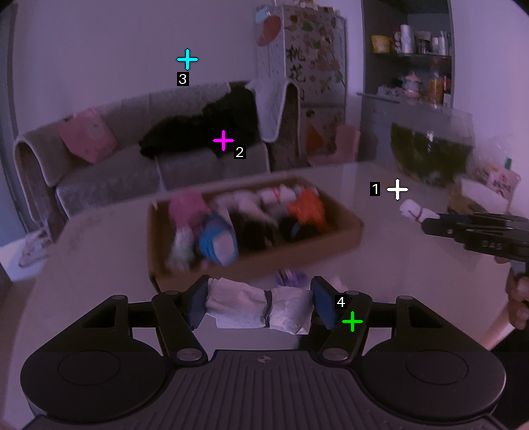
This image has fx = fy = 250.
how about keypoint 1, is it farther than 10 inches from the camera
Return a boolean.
true
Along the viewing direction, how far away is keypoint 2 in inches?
Looks like 47.8 inches.
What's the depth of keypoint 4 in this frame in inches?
It's roughly 2.9 inches from the lens.
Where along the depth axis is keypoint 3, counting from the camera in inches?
Maybe 56.7 inches.
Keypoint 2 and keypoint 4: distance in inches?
I get 49.4 inches.
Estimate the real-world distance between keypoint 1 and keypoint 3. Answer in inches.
Somewhere around 65.7 inches.
